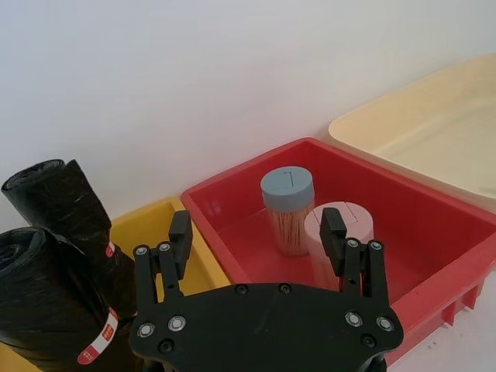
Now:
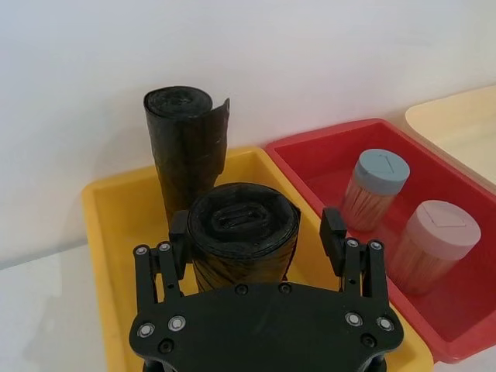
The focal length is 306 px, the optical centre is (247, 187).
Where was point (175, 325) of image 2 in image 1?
on the gripper
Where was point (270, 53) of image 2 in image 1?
[147, 110]
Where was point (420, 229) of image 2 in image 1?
[309, 235]
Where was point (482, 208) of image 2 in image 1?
[404, 197]
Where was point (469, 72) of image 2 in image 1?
[393, 69]
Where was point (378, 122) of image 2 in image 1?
[303, 141]
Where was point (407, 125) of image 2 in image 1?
[330, 136]
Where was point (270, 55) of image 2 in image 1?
[147, 113]
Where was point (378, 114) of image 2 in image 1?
[305, 134]
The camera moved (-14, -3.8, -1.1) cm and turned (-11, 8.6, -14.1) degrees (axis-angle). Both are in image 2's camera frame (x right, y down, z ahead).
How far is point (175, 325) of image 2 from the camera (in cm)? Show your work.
Match in image 1: it moves with the camera, so can't triangulate
Estimated depth ≈ 10.7 cm
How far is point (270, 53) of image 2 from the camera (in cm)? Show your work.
Match in image 1: (147, 110)
Lens distortion: small
Corrected for the turn = (147, 110) rotated by (11, -8.6, 14.1) degrees = (116, 5)
Parallax in x = 116 − 270 = -154 px
Pixels from centre = 116 − 247 = -131 px
Depth = (focal length × move right − pixels from centre × move ahead) ÷ parallax = (306 × (-14) − (-131) × (-1.1)) ÷ (-154) = (-4284 − 144.1) ÷ (-154) = -4428.1 ÷ (-154) = 28.8 cm
